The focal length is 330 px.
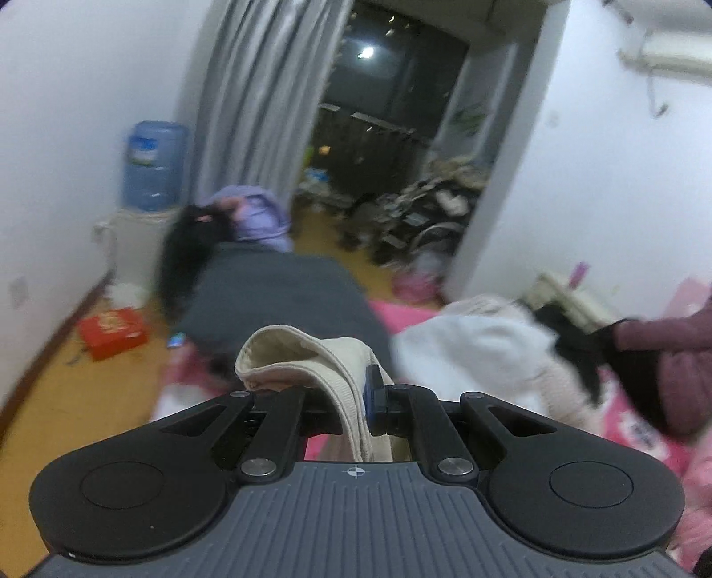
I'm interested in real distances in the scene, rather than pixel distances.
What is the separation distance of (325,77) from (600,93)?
1.724m

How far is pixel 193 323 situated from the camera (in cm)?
38.8

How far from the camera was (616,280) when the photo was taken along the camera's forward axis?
153.1 centimetres

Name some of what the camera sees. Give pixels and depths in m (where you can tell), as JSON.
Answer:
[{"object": "cluttered doorway", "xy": [401, 178]}, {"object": "water dispenser", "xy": [151, 169]}, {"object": "dark grey cloth", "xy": [285, 294], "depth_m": 0.489}, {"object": "red box", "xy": [114, 334], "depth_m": 0.940}, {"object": "pink sheet", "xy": [410, 316]}]

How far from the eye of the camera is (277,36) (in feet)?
3.463

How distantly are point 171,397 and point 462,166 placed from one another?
7.196 ft

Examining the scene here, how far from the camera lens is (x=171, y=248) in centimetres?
98.0

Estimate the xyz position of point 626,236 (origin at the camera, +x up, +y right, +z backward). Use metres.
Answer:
(0.334, 1.608, -1.482)

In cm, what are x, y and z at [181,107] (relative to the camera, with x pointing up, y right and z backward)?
(84.4, -80.6, -118.5)

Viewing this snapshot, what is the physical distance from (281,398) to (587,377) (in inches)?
26.42

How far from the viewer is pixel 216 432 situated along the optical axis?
0.072 metres

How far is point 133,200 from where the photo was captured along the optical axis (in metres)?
1.118

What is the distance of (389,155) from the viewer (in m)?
3.081

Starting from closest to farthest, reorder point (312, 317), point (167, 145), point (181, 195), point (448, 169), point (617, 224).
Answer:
point (312, 317)
point (167, 145)
point (181, 195)
point (617, 224)
point (448, 169)

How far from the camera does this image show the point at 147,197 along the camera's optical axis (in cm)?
113.5

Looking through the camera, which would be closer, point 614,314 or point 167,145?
point 167,145

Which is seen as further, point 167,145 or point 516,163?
point 516,163

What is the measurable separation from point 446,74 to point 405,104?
587mm
